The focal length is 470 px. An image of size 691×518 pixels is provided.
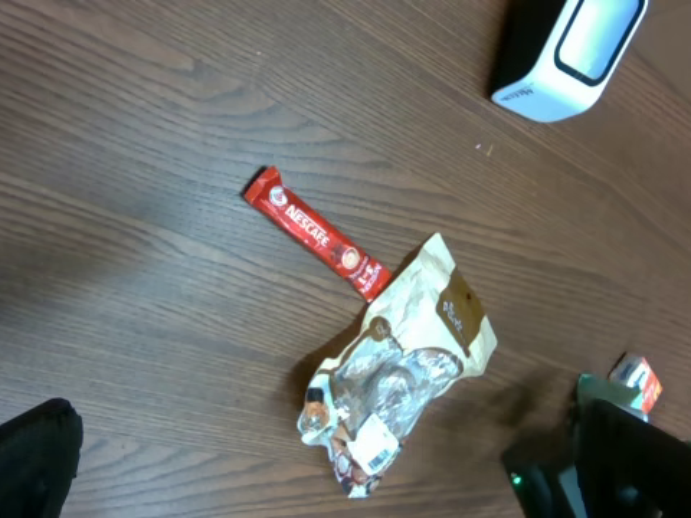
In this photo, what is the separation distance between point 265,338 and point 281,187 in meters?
0.125

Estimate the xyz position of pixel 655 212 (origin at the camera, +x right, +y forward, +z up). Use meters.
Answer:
(0.406, 0.630, 0.062)

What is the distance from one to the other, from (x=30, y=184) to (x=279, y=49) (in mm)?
204

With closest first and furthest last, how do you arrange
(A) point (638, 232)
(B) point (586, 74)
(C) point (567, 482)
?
(C) point (567, 482)
(B) point (586, 74)
(A) point (638, 232)

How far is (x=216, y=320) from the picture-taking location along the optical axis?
364 millimetres

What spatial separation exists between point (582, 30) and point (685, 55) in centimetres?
31.9

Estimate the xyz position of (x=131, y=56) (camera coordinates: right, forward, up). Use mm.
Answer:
(-147, 311, 139)

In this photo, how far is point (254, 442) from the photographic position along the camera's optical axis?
15.51 inches

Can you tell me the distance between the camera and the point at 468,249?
18.96 inches

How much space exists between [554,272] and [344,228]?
283 millimetres

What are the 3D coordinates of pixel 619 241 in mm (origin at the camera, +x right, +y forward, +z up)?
(343, 601, 23)

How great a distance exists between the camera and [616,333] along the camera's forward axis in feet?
2.046

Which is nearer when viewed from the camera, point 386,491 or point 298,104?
point 298,104

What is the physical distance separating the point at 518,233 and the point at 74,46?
43.9 centimetres

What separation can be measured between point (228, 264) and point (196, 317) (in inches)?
1.88

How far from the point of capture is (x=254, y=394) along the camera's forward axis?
0.388m

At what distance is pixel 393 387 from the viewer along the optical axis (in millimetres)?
429

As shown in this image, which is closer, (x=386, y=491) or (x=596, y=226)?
(x=386, y=491)

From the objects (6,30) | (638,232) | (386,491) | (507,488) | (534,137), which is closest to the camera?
(6,30)

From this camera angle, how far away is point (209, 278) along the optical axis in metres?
0.357

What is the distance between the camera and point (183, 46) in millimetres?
326

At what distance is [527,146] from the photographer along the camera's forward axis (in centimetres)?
50.3

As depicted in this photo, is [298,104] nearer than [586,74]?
Yes
